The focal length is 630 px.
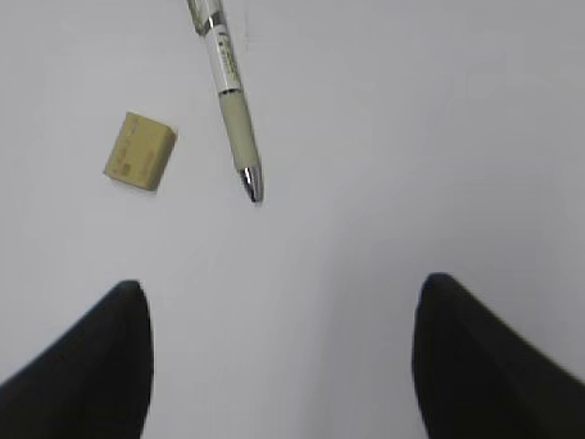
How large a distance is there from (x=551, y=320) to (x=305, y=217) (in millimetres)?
124

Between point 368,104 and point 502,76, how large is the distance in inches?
2.69

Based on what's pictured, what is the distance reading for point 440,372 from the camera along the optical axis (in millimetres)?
106

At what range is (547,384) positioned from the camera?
83 mm

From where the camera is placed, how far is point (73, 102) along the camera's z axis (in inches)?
11.86

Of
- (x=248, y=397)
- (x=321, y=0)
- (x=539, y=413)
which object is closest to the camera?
(x=539, y=413)

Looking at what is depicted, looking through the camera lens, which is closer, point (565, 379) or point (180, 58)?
point (565, 379)

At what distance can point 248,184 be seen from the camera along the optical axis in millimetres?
294

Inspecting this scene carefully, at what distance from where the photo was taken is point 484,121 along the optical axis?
308 millimetres

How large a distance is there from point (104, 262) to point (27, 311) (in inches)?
1.57

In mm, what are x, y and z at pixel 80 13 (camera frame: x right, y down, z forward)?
(-104, -101, 307)

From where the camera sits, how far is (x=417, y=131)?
12.05 inches

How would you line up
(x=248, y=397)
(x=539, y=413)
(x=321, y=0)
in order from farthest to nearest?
1. (x=321, y=0)
2. (x=248, y=397)
3. (x=539, y=413)

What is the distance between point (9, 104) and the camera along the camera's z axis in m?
0.300

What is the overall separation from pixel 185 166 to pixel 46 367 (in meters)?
0.218

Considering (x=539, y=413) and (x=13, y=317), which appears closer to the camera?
(x=539, y=413)

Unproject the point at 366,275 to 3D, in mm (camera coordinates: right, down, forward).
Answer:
(35, 26, 297)

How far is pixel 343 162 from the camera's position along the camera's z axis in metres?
0.303

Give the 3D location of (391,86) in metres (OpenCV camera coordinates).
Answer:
(0.049, -0.066, 0.308)

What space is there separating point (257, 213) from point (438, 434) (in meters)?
0.197

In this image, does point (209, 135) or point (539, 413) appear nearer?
point (539, 413)

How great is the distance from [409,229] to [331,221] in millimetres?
37

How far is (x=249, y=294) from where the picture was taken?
0.964ft
